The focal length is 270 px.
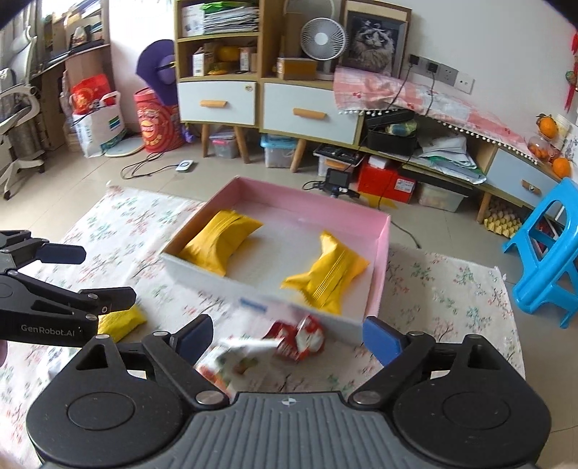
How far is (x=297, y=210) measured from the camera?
1.374 ft

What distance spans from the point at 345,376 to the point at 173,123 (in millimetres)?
1374

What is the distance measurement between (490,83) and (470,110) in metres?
0.29

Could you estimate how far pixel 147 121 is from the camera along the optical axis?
1.10 metres

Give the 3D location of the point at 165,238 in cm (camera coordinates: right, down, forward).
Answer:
(-18.7, -2.5, 37.3)

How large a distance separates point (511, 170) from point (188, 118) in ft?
4.49

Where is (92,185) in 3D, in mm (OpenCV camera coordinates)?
(-1000, -352, 1052)

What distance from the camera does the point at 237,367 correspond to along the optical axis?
0.21 metres

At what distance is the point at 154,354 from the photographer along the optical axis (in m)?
0.07

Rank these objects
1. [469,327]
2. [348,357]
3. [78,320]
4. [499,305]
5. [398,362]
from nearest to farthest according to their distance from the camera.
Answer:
[398,362] → [78,320] → [348,357] → [469,327] → [499,305]

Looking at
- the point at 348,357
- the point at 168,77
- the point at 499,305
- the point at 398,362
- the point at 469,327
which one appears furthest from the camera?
the point at 168,77

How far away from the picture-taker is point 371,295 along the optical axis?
300mm

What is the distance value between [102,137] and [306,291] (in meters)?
1.64

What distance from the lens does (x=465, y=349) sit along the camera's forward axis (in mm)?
72

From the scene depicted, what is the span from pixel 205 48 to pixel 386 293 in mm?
1145

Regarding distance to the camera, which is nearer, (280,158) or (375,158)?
(375,158)

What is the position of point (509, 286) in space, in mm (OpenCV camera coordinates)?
(845, 120, 775)

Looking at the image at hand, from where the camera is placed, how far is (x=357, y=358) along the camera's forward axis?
0.27 meters

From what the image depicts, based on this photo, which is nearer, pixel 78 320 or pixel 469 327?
pixel 78 320

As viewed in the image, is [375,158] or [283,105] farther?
[375,158]

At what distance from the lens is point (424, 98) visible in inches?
29.48

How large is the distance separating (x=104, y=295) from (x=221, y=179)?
0.98 meters

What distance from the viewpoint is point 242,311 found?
0.980 ft
